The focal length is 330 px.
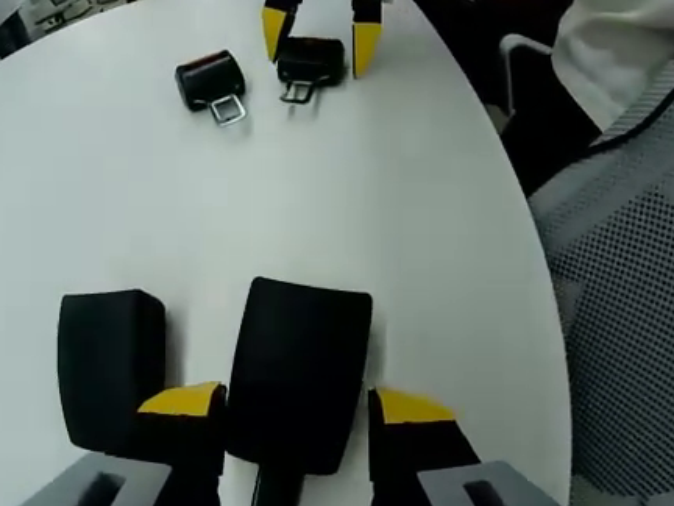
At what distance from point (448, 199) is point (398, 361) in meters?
0.10

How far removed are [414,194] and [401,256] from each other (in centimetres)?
4.0

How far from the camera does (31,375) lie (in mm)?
112

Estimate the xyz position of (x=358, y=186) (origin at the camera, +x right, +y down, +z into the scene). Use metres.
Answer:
(0.012, -0.036, 0.180)

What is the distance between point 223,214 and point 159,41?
26.5 cm

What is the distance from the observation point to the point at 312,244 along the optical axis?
16.2cm

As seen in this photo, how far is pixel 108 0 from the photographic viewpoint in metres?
1.19

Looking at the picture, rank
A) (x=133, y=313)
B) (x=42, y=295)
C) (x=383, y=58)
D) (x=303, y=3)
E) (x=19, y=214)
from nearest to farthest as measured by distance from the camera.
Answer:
(x=133, y=313) < (x=42, y=295) < (x=19, y=214) < (x=383, y=58) < (x=303, y=3)

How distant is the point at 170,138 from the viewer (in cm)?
19.3

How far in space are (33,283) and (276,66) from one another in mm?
243

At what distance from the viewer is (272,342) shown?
10.6 cm

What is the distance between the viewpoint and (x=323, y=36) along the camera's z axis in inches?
10.44

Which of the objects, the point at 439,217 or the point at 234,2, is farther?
the point at 234,2

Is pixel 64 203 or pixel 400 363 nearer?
pixel 400 363

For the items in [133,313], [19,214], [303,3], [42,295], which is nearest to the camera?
[133,313]

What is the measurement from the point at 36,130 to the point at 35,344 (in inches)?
8.79

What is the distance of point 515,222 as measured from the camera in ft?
0.58

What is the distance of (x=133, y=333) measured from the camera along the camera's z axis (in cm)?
11.1

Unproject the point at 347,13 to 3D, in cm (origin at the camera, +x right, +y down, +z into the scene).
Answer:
(2.1, -26.4, 29.8)

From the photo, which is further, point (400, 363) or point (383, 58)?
point (383, 58)

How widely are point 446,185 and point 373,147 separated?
0.05 metres

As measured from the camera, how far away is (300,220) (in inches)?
6.61

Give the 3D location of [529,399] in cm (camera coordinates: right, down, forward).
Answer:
(9.6, 7.1, 13.0)
